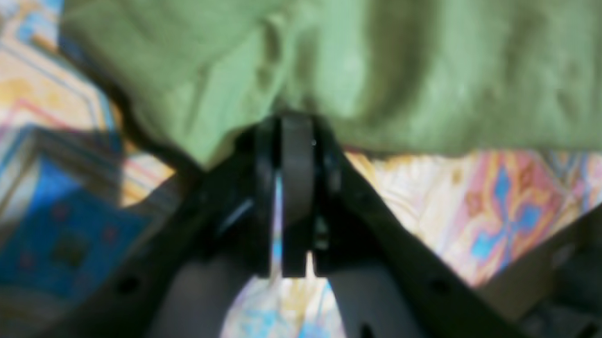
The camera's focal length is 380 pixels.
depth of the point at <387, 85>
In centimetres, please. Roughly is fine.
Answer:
It's roughly 14cm from the lens.
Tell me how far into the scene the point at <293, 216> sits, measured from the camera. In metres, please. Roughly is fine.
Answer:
The camera is 0.09m from the point at <293, 216>.
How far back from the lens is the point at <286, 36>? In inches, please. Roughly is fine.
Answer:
Depth: 5in.
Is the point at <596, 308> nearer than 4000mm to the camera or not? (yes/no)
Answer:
yes
